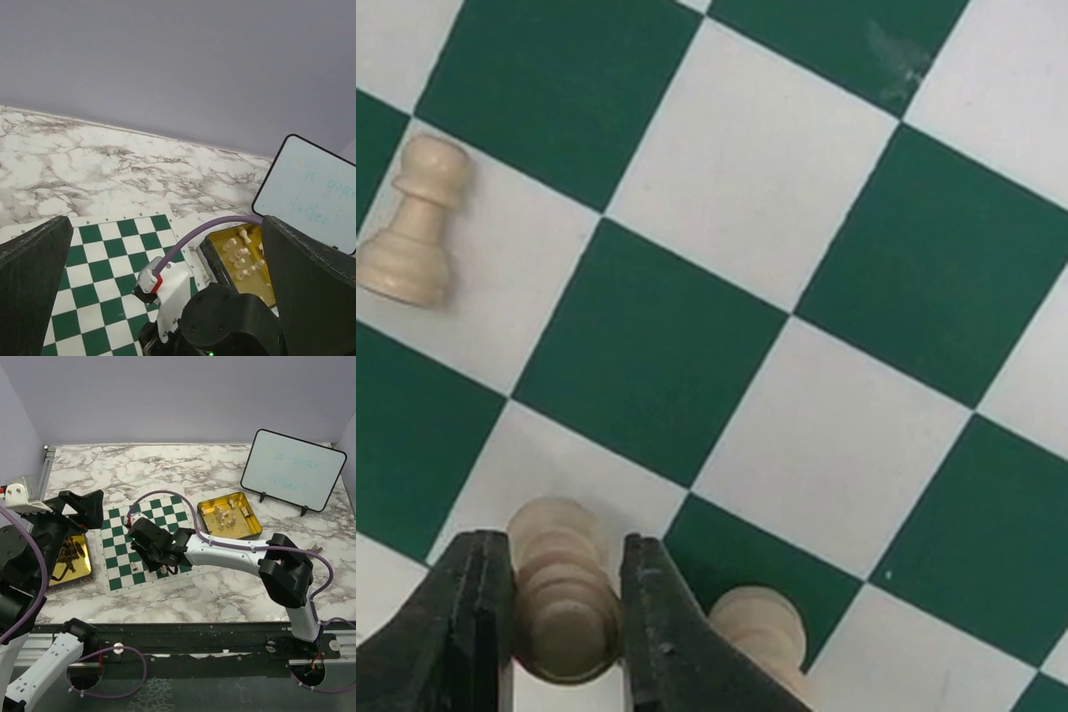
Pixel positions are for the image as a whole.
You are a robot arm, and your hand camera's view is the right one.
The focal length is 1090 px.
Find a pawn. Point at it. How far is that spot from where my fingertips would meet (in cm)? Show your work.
Where the fingertips would meet: pixel (569, 559), depth ≈ 14.9 cm
Pawn: pixel (419, 221), depth ≈ 18.9 cm
Ahead = object depth − fingertip depth = 18.9 − 14.9 = 4.0 cm
Right of the fingertips ≈ -2.7 cm
Down from the fingertips ≈ -5.4 cm
Distance = √(ahead² + right² + down²) = √(4.0² + (-2.7)² + (-5.4)²) = 7.2 cm
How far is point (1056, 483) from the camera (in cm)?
19.4
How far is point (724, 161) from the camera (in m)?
0.184
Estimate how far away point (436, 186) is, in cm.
18.7
